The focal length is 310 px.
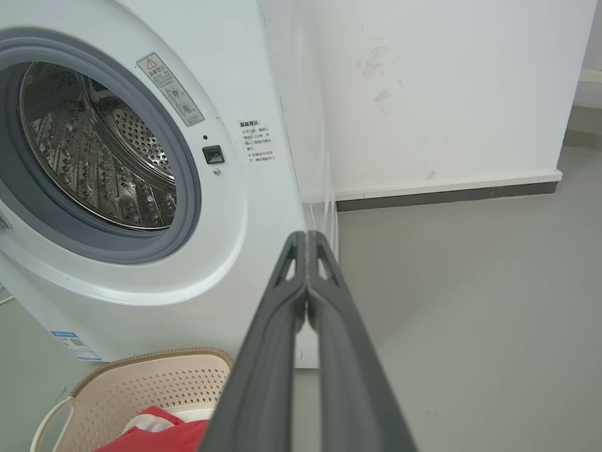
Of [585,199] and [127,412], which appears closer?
[127,412]

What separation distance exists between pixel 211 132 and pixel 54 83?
1.509 feet

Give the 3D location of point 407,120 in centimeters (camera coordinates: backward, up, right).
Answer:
(-87.7, 30.2, 30.3)

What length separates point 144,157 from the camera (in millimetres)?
839

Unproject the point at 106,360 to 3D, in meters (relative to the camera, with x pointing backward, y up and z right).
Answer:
(-0.694, -0.306, -0.442)

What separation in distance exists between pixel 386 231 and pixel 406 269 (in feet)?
0.56

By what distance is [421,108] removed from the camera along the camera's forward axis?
854mm

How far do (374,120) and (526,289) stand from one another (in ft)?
1.88

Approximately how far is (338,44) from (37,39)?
26.17 inches

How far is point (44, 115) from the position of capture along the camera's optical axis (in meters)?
0.56

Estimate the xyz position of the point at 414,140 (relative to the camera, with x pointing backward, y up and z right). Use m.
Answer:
(-0.906, 0.253, 0.333)

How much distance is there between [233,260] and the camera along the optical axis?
445 millimetres

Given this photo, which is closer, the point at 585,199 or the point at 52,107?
the point at 52,107

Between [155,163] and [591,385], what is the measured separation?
1.06 metres

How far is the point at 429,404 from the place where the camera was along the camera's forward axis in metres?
0.54

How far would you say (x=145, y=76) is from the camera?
12.89 inches

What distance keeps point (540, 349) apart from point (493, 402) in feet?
0.50

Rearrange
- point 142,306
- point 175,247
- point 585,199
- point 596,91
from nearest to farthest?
point 175,247 → point 142,306 → point 585,199 → point 596,91

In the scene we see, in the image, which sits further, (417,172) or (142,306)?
(417,172)

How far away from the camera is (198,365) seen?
55.2 centimetres

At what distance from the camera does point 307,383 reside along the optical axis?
23.65 inches

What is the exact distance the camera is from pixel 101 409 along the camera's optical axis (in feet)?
1.79

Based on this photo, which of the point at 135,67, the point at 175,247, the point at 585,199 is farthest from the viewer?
the point at 585,199
